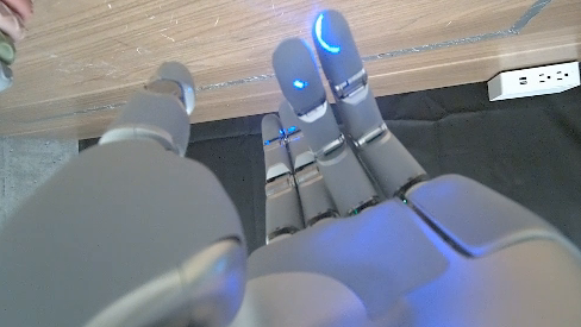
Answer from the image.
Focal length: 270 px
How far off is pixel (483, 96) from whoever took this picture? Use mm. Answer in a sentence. The estimated depth of pixel (483, 96) from the camera is 573 millimetres.
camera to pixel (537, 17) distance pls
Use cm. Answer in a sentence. Measured from the camera, pixel (537, 17) is 31 centimetres away.
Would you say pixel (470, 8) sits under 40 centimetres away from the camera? Yes.
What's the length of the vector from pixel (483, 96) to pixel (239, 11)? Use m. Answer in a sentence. In the real scene, pixel (483, 96) and pixel (239, 11) are separated by 0.58 metres, point to point.
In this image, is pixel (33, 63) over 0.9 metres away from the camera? No.
